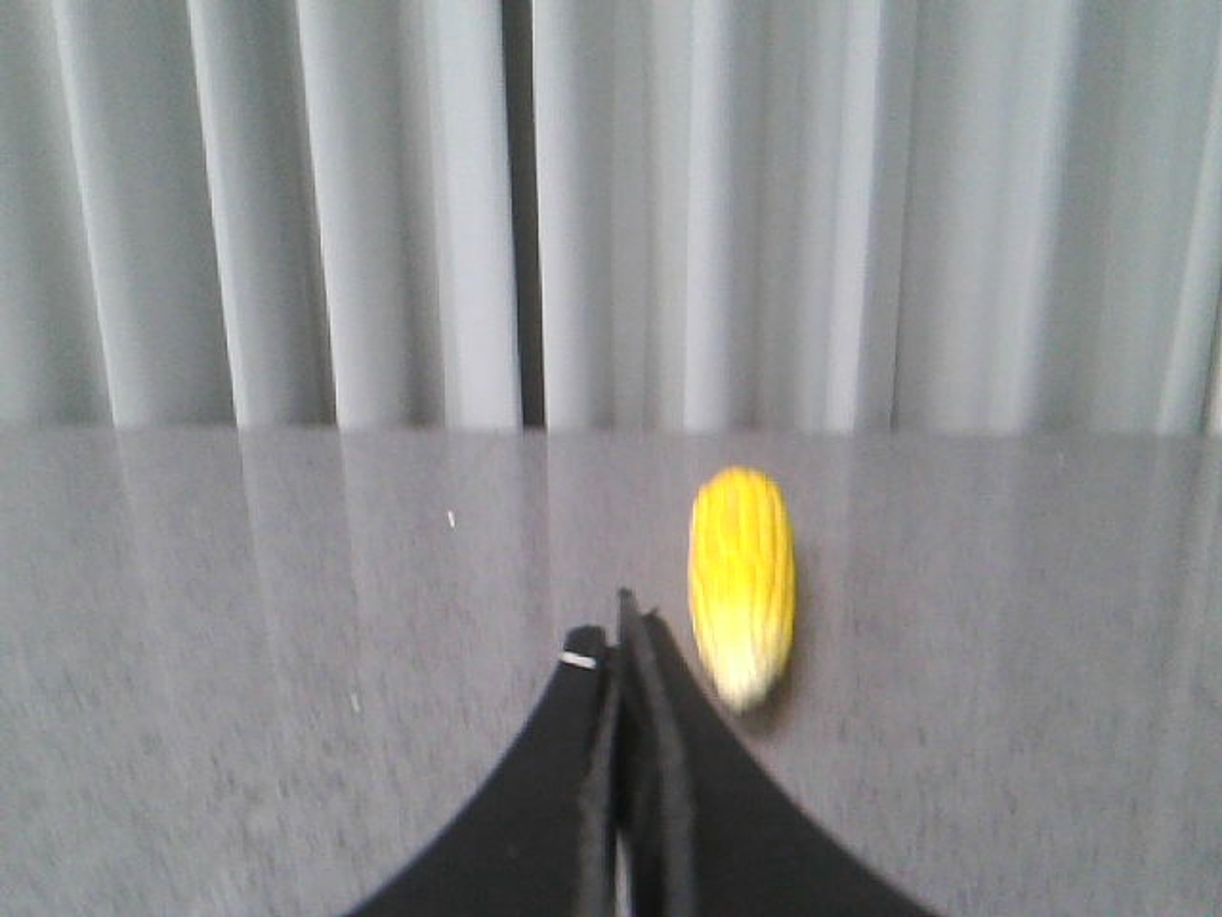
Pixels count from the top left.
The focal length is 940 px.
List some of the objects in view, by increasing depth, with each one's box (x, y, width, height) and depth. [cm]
1. yellow corn cob: [689, 466, 105, 247], 41.7 cm
2. gray curtain: [0, 0, 1222, 434], 72.7 cm

